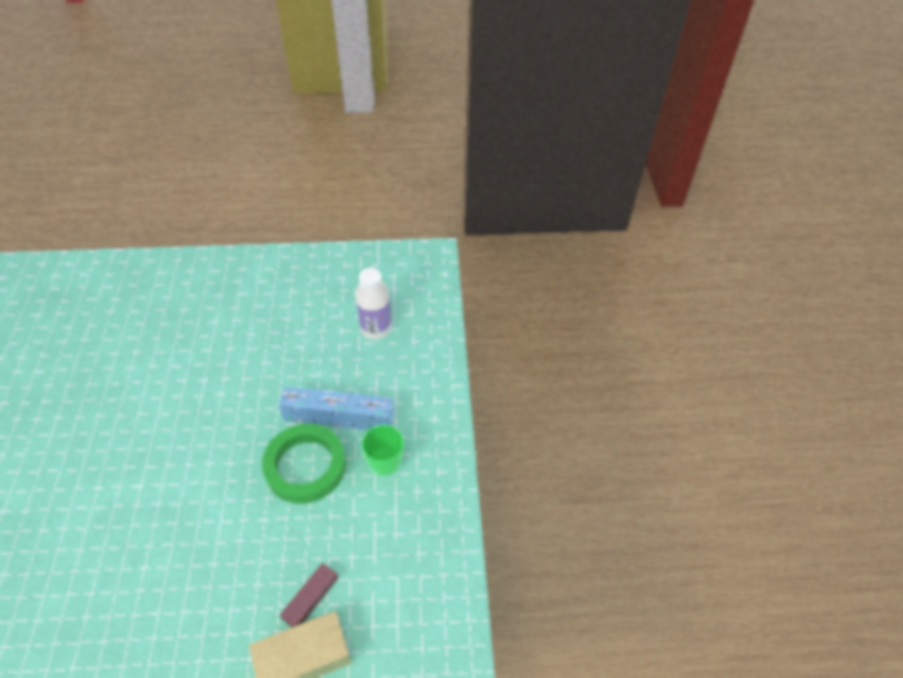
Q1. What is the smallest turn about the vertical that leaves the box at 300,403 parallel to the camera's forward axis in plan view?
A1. About 84°

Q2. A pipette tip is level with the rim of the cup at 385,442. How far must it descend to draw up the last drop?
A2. About 4.8 centimetres

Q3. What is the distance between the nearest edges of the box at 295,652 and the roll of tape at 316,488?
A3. About 15.9 centimetres

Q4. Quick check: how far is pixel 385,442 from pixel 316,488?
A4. About 11.4 centimetres

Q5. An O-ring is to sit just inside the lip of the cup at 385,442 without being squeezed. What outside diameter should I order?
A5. About 5.3 centimetres

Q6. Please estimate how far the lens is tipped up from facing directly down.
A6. About 39°

